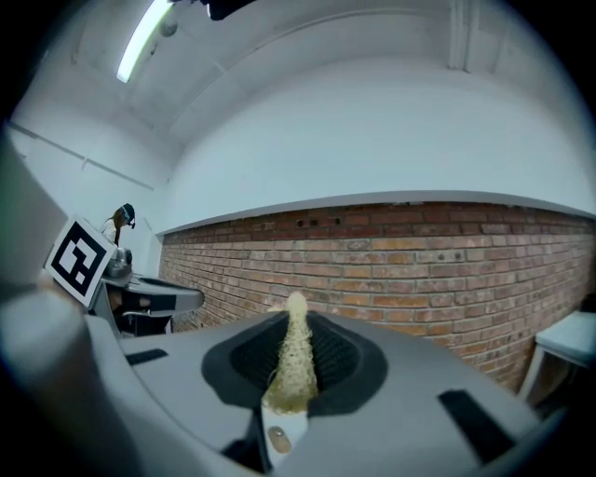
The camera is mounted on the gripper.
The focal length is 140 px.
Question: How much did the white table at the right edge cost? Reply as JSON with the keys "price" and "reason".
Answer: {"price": null, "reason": "The photo doesn't show what the table cost."}

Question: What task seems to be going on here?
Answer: Possibly robot gripper data collection; the exact task is unclear

Question: What depth would a depth sensor at the camera report for the spot @ <292, 363>?
Answer: 0.08 metres.

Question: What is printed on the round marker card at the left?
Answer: The card is square, not round, and it has a black-and-white pattern printed on it.

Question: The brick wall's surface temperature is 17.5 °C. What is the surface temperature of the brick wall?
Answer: 17.5 °C

Question: Looking at this photo, what's the depth of point <264, 168>?
Answer: 0.73 metres.

